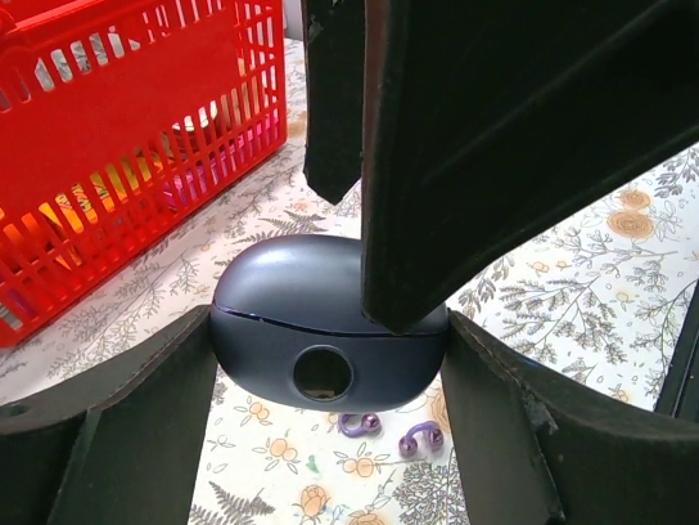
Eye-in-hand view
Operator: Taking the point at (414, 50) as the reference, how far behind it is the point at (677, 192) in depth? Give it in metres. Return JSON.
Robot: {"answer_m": 0.421}
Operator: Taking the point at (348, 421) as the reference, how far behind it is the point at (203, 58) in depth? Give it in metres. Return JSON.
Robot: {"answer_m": 0.100}
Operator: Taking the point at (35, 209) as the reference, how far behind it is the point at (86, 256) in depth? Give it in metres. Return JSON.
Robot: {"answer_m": 0.061}
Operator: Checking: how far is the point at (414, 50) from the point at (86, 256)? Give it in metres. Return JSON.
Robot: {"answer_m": 0.438}
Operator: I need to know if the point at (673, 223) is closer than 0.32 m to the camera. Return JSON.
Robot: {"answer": false}
